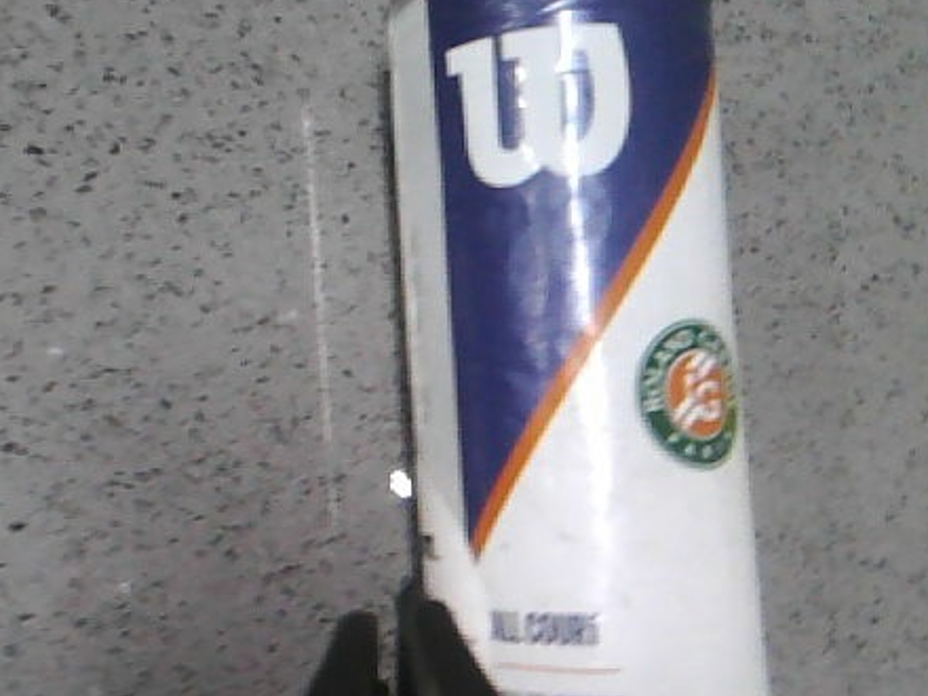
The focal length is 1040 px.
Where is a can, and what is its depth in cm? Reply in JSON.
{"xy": [583, 477], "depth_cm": 19.7}
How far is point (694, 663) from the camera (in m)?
0.199
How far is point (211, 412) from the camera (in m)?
0.248
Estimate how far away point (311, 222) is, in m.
0.258
